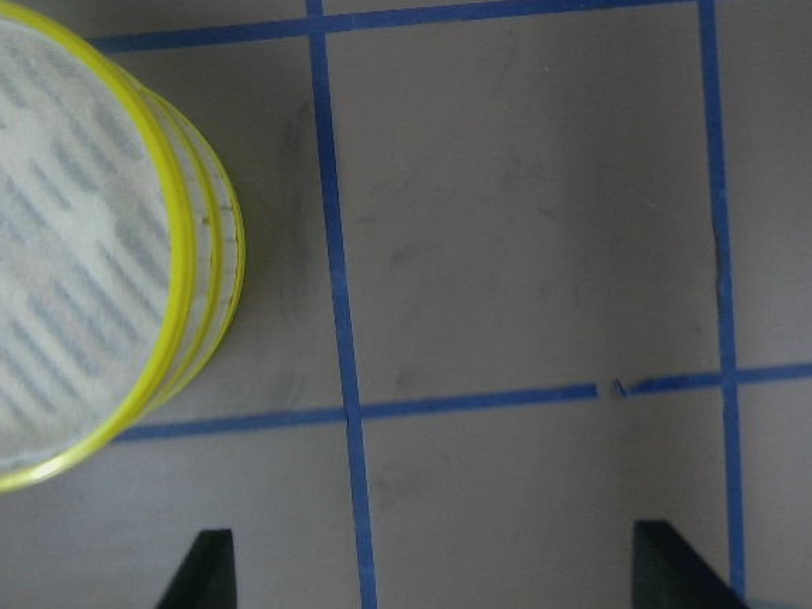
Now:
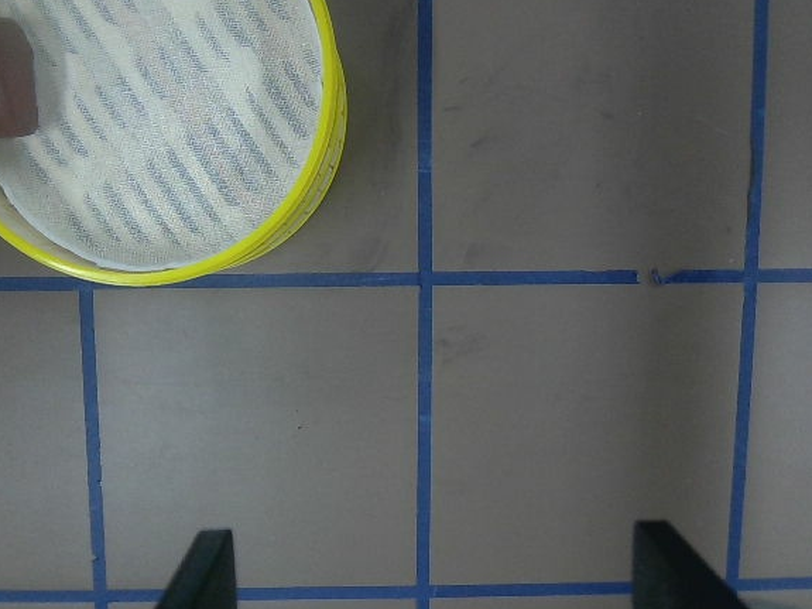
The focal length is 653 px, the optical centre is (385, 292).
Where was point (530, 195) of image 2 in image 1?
[464, 309]
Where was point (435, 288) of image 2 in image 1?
[365, 423]
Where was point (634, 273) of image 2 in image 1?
[593, 386]
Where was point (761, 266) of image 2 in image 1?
[740, 365]
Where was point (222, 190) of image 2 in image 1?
[80, 360]
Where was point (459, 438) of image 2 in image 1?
[409, 592]
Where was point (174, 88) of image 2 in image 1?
[13, 248]
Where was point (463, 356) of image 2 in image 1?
[405, 498]
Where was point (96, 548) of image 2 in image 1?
out of view
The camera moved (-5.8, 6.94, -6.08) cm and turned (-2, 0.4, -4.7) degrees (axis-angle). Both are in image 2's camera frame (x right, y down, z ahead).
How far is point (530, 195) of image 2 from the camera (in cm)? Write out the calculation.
Match in image 1: (464, 309)
Lens distortion: small
Without the rotation = (464, 309) rotated by (2, -0.4, 4.7) degrees = (459, 292)
Parallax in y = 292 - 195 = 97 px
Pixels from centre = 292 - 292 = 0 px
Depth = (focal length * move down - pixels from centre * move ahead) / parallax = (653 * 6.94 - 0 * (-6.08)) / 97 = (4531.82 - 0) / 97 = 4531.82 / 97 = 46.7 cm
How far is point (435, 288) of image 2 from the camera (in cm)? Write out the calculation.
Match in image 1: (365, 423)
Lens distortion: small
Without the rotation = (365, 423) rotated by (2, -0.4, 4.7) degrees = (351, 397)
Parallax in y = 397 - 288 = 109 px
Pixels from centre = 397 - 292 = 105 px
Depth = (focal length * move down - pixels from centre * move ahead) / parallax = (653 * 6.94 - 105 * (-6.08)) / 109 = (4531.82 - (-638.4)) / 109 = 5170.22 / 109 = 47.4 cm
